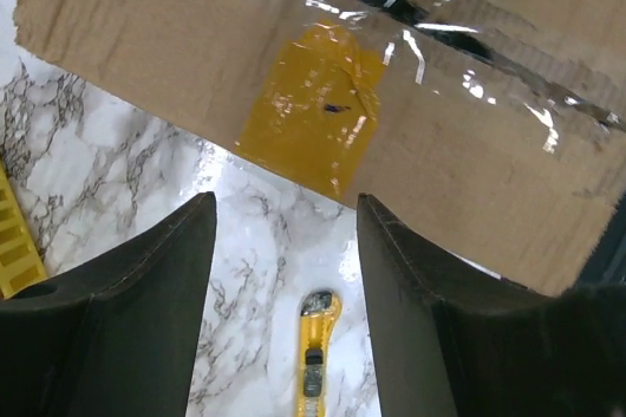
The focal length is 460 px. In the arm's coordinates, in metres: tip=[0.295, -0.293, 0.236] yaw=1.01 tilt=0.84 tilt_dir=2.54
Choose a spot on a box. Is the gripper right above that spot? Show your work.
Box: at (507, 156)
Where the gripper would land: (284, 188)
Error right in the image: about 0.092 m
Error up in the image: about 0.013 m
Image right, in the arm's axes = (cos(yaw), sin(yaw)) = (cos(1.01), sin(1.01)) = (0.532, 0.847)
Image up, in the arm's axes = (-sin(yaw), cos(yaw)) = (-0.847, 0.532)
Move = error right * image right + error up * image up = 0.092 * (0.532, 0.847) + 0.013 * (-0.847, 0.532) = (0.038, 0.085) m
Goal = tip + move = (0.295, -0.293) + (0.038, 0.085) = (0.333, -0.208) m
Distance to move = sqrt(0.038^2 + 0.085^2) = 0.093 m
Lined up (within 0.02 m)? 0.093 >= 0.02, so no
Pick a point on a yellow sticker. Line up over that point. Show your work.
Yellow sticker: at (310, 126)
Where the gripper would land: (284, 188)
Error right in the image: about 0.010 m
Error up in the image: about 0.025 m
Image right, in the arm's axes = (cos(yaw), sin(yaw)) = (cos(1.01), sin(1.01)) = (0.532, 0.847)
Image up, in the arm's axes = (-sin(yaw), cos(yaw)) = (-0.847, 0.532)
Move = error right * image right + error up * image up = 0.010 * (0.532, 0.847) + 0.025 * (-0.847, 0.532) = (-0.016, 0.022) m
Goal = tip + move = (0.295, -0.293) + (-0.016, 0.022) = (0.279, -0.271) m
Distance to move = sqrt((-0.016)^2 + 0.022^2) = 0.027 m
Lined up to begin with (within 0.02 m)? 0.027 >= 0.02, so no
